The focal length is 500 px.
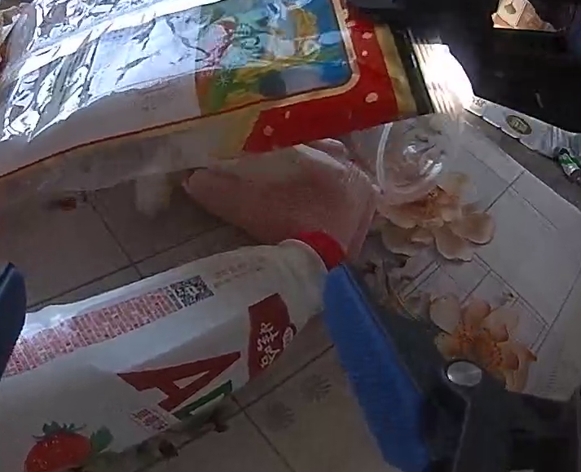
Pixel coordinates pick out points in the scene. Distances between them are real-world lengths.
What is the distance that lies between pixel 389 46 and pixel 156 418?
16.9 centimetres

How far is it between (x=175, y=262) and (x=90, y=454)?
0.126 meters

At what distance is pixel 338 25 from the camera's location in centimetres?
20.0

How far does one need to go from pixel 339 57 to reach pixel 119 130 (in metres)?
0.095

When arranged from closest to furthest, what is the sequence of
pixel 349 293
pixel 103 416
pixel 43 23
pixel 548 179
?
1. pixel 349 293
2. pixel 103 416
3. pixel 43 23
4. pixel 548 179

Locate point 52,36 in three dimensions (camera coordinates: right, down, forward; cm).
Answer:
(-12.7, -10.8, 23.5)

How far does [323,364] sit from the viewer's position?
0.818 ft

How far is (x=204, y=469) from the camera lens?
0.197 m

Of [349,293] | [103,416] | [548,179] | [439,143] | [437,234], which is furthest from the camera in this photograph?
[548,179]

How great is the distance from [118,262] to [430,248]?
0.647ft

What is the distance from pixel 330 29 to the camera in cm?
19.9

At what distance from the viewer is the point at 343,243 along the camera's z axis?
27.1 centimetres

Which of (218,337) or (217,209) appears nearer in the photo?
(218,337)

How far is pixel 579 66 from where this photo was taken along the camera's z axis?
0.552 ft

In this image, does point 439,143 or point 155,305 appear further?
point 439,143

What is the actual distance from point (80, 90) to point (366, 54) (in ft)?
0.412

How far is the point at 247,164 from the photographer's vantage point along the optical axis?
0.864 ft

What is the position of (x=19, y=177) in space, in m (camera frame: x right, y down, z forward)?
(-0.119, -0.024, 0.198)

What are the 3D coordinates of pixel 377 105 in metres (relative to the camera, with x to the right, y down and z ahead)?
(0.035, -0.048, 0.188)

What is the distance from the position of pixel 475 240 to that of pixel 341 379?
158 millimetres

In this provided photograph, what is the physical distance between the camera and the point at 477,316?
0.980ft

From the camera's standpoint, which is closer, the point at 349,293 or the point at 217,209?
the point at 349,293

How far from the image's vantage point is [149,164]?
201mm
